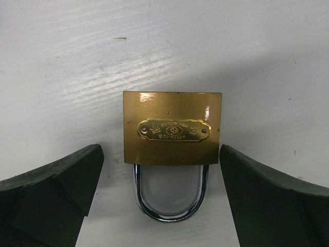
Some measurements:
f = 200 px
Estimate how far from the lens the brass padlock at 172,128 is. 0.135 metres
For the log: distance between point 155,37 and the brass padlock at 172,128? 0.064 metres
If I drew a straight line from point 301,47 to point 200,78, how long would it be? 0.077 metres
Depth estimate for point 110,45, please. 0.140 metres
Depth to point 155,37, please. 0.140 metres
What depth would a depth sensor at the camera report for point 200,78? 0.145 metres
